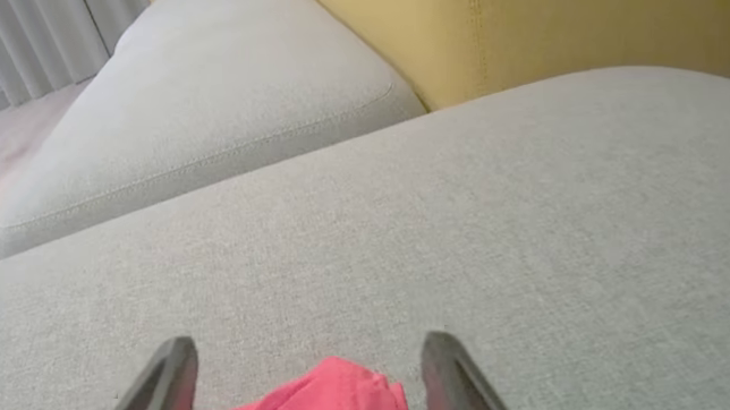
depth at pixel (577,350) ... 21.2 centimetres.
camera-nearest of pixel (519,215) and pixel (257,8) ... Pixel (519,215).
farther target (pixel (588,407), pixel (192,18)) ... Pixel (192,18).
